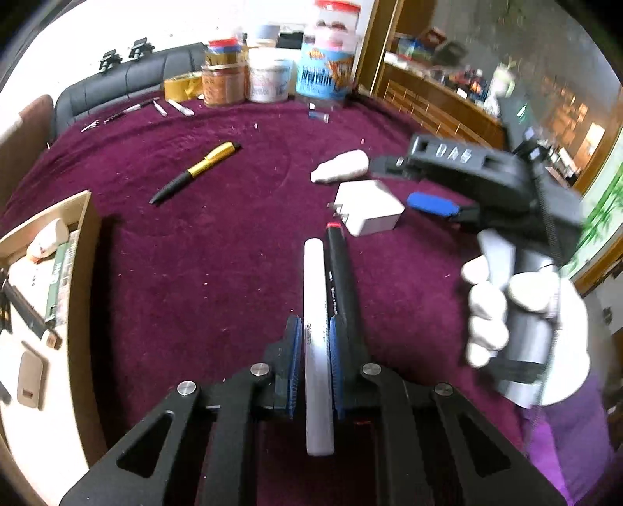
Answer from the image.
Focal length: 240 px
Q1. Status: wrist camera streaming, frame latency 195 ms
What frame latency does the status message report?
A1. 195 ms

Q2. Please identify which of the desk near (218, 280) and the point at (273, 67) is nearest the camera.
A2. the desk near (218, 280)

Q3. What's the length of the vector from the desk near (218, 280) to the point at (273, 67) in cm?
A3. 38.2 centimeters

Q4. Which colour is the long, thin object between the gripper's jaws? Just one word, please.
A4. White

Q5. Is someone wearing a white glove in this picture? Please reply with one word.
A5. Yes

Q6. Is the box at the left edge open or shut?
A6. It's open

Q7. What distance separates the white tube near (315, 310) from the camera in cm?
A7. 13.9 centimeters

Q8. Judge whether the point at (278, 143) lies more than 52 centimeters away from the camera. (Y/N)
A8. N

